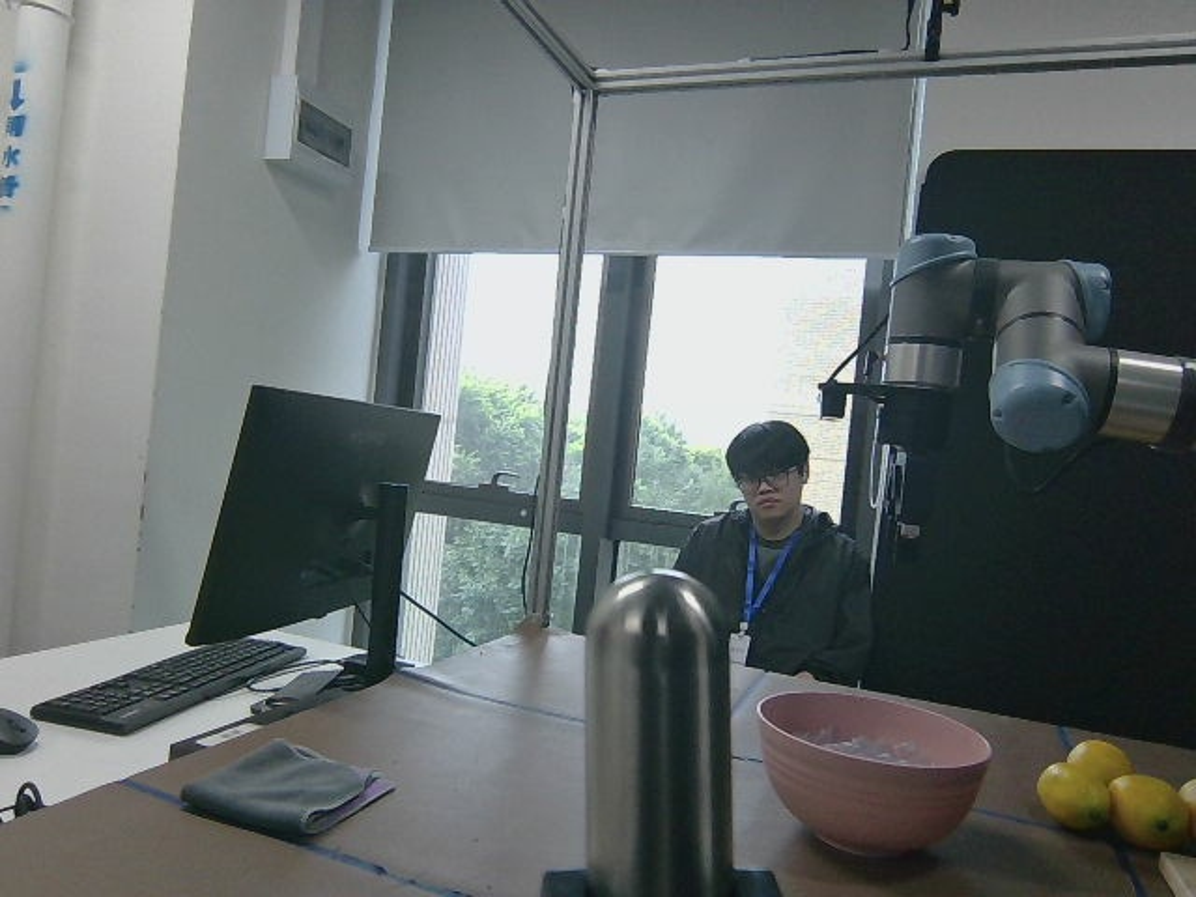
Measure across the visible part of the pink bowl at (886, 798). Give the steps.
Actual size: about 16.9 cm
Edges: (762, 741), (970, 806)
Apparent size = sqrt((970 - 762)^2 + (806 - 741)^2) = 218 px
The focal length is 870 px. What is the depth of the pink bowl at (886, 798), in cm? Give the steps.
Depth = focal length * actual size / apparent size = 870 * 16.9 / 218 = 67.4 cm
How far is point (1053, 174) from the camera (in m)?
2.159
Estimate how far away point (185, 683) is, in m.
1.247
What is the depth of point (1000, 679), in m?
2.047
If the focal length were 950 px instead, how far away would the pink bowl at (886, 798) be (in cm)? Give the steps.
Depth = focal length * actual size / apparent size = 950 * 16.9 / 218 = 73.6 cm
